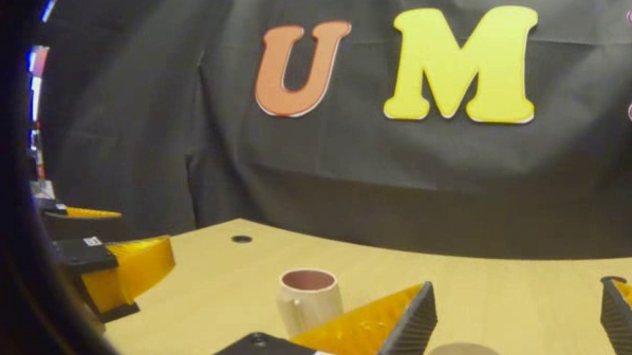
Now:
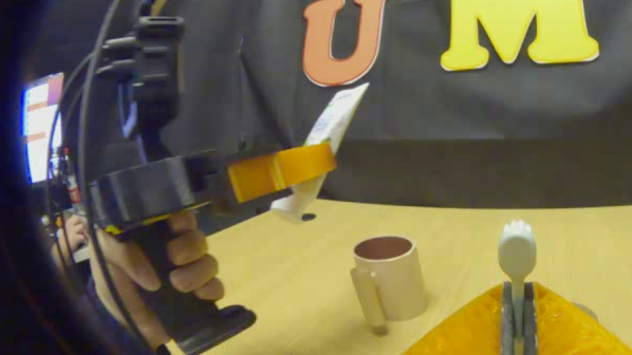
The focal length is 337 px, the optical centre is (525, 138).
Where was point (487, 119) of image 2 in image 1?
[421, 169]
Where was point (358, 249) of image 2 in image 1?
[285, 279]
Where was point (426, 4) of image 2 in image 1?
[378, 48]
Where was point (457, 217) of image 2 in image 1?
[384, 259]
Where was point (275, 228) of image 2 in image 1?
[211, 245]
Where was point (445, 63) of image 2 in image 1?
[388, 110]
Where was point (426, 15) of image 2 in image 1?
[377, 59]
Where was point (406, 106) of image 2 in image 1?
[347, 146]
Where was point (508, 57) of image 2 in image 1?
[447, 112]
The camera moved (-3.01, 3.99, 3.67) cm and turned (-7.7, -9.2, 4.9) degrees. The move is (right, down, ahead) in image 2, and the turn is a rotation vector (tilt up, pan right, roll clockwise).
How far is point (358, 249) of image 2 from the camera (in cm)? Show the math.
Same point in image 1: (285, 279)
Lens distortion: too large to triangulate
Depth ~ 33.6 cm
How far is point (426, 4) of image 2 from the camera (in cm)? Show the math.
Same point in image 1: (378, 48)
Lens distortion: too large to triangulate
Depth ~ 76.4 cm
